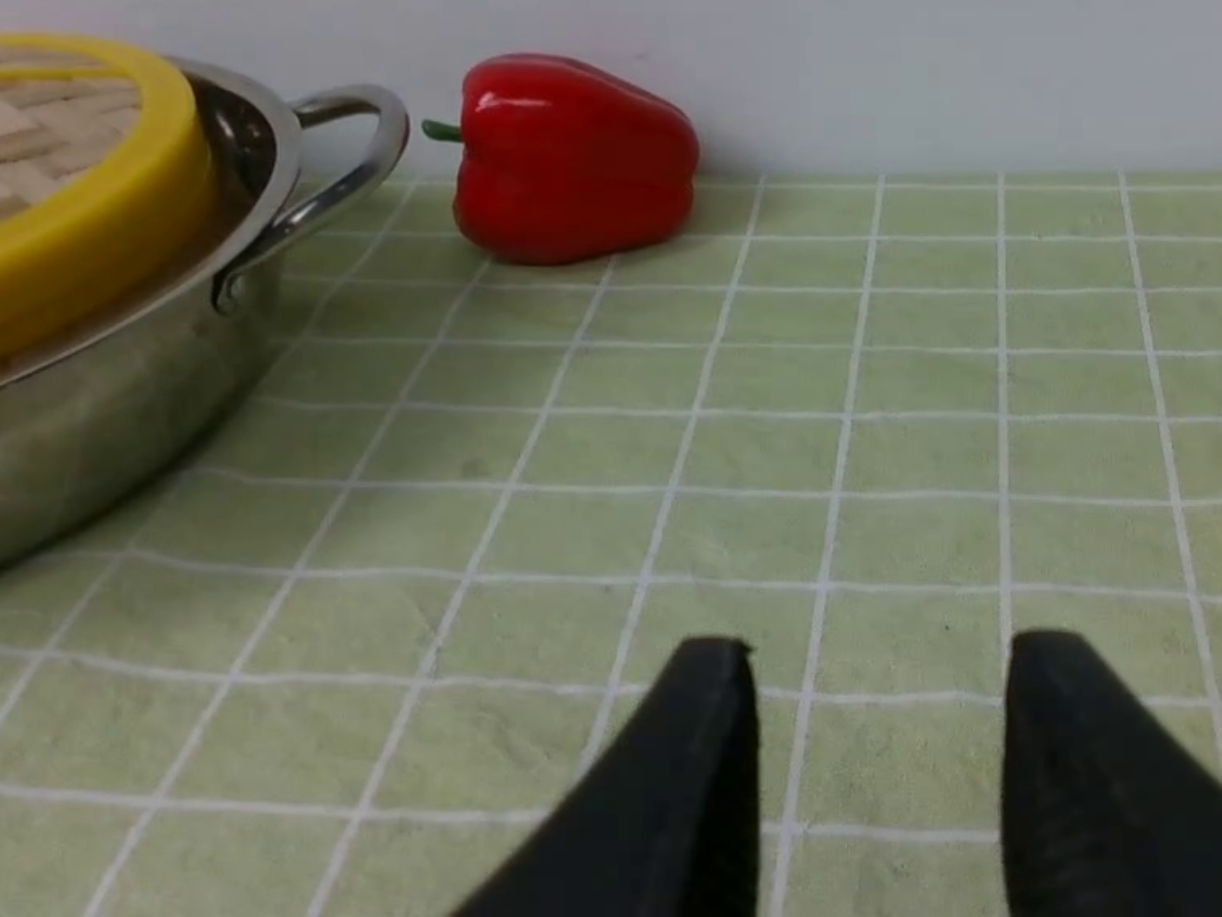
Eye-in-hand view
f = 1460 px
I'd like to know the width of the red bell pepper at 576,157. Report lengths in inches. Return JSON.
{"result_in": 3.3}

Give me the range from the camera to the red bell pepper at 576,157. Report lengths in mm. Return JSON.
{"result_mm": 489}

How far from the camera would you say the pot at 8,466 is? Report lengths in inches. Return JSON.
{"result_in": 13.3}

